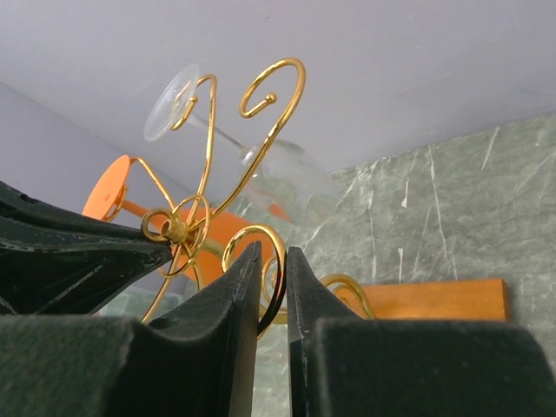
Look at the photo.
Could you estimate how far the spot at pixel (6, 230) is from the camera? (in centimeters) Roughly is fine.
18 centimeters, roughly.
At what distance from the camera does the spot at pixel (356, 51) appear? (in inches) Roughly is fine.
It's about 17 inches away.
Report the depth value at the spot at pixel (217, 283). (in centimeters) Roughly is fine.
Around 10 centimeters.
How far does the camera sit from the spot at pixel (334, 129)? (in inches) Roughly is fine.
Depth: 23 inches.
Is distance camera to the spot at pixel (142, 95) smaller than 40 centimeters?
no
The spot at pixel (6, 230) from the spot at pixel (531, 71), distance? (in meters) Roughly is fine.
0.50 meters
